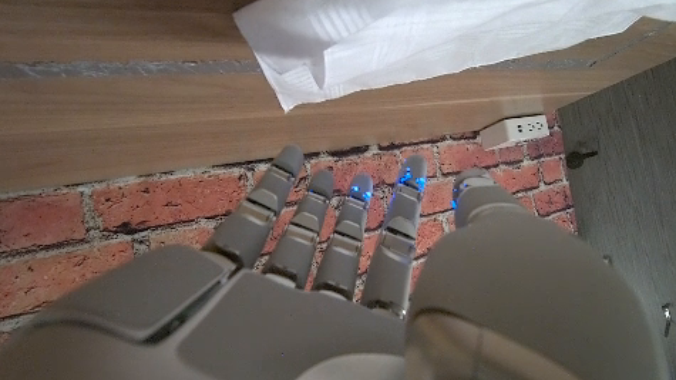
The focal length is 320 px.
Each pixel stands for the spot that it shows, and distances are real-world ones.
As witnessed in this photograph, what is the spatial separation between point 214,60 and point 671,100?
6.353 feet

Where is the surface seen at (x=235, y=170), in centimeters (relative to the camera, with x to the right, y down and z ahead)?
(-15.9, -2.6, 51.3)

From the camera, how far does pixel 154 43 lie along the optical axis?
214mm

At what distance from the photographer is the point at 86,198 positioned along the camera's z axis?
0.43 metres

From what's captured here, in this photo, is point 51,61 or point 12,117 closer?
point 51,61

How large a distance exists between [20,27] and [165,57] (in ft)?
0.22

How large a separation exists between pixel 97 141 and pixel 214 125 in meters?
0.11

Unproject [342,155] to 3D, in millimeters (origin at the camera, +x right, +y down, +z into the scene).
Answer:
(10, -56, 590)

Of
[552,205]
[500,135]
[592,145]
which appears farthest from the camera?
[592,145]

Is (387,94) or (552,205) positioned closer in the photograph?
(387,94)

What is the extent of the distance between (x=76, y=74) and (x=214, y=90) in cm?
8.9

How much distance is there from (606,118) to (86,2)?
6.763 ft

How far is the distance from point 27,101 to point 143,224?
0.780 feet

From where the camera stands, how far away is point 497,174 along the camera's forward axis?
748mm

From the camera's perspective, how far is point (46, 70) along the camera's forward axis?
0.22 meters

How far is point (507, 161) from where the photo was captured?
767mm

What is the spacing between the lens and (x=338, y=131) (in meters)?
0.48

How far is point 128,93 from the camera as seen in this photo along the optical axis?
0.856 feet

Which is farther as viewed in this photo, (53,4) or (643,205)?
(643,205)

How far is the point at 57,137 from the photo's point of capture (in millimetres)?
302

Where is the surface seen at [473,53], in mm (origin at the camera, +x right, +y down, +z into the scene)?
(139, -127, 325)

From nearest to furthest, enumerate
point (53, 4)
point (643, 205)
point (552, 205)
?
point (53, 4)
point (552, 205)
point (643, 205)

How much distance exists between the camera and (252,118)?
0.36m
